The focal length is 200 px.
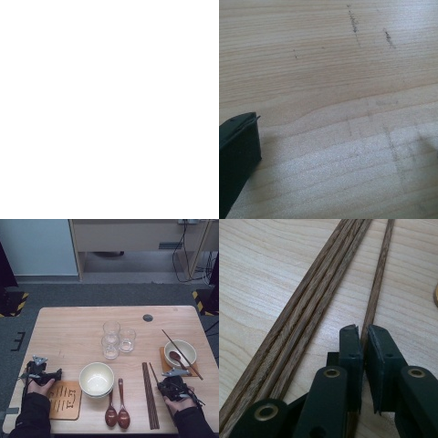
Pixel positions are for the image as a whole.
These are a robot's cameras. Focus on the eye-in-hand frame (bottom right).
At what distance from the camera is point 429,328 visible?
11.3 cm

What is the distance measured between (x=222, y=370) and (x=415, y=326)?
118 millimetres

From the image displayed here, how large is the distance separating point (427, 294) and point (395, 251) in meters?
0.038

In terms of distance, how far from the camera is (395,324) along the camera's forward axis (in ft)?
0.383

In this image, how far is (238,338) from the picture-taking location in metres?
0.127

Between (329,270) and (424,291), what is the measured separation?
2.46 inches

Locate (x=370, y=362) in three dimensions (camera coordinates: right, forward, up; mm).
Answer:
(19, 85, -15)

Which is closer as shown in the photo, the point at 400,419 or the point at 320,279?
the point at 400,419

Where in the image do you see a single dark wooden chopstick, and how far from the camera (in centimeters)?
[379,277], 12.7 centimeters

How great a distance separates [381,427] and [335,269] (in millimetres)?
98

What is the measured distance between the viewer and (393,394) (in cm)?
7.2

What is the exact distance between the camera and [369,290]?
12.6 centimetres

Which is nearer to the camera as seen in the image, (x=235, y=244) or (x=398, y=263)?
(x=398, y=263)

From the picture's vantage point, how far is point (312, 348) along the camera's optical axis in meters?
0.119

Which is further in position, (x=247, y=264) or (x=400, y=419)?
(x=247, y=264)

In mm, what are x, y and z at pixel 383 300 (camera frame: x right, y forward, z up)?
(35, 123, 18)

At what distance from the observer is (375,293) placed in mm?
124

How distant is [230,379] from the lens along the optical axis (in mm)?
119
